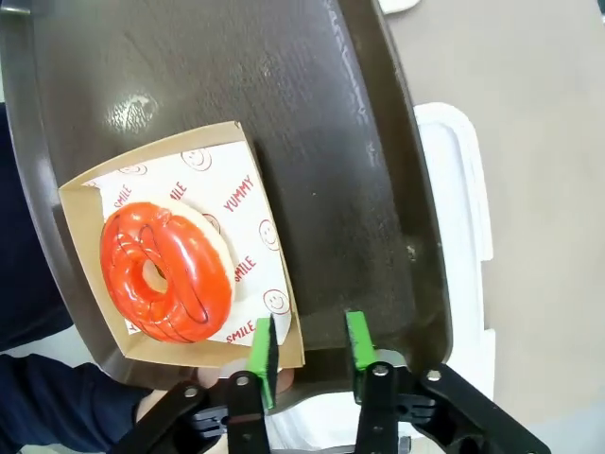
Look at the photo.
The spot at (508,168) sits 33.6 centimeters from the camera.
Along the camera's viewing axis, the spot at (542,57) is 28.7 centimeters out.
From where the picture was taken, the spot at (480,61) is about 30.8 centimeters away.
